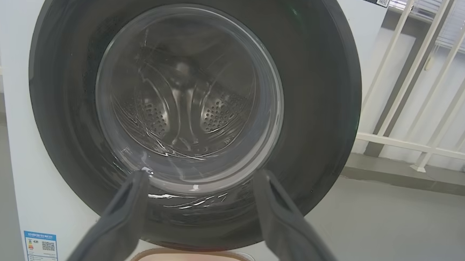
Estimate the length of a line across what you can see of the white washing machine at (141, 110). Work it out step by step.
Physical size: about 56.0 cm
Endpoints: (6, 110), (359, 110)
Size in pixels = 359 - 6 = 353 px
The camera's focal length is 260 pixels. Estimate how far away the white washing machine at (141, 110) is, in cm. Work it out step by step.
Distance = focal length * physical size / size in pixels = 260 * 56.0 / 353 = 41.2 cm
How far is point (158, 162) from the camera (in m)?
0.535
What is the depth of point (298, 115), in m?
0.417
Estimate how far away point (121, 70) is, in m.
0.453
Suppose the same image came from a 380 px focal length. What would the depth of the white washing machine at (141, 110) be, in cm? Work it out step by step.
Distance = focal length * physical size / size in pixels = 380 * 56.0 / 353 = 60.3 cm
